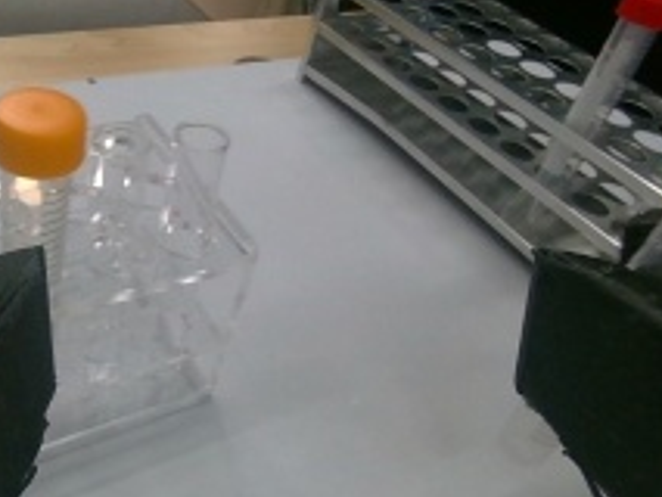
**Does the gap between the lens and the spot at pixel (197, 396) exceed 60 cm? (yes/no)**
No.

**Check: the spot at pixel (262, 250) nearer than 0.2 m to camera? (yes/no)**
No.

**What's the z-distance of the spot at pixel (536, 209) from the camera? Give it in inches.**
14.4 in.

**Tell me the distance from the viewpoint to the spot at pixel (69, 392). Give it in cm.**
20.5 cm.

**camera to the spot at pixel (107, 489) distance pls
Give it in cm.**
20.5 cm.

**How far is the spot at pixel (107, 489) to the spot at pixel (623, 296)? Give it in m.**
0.173 m.

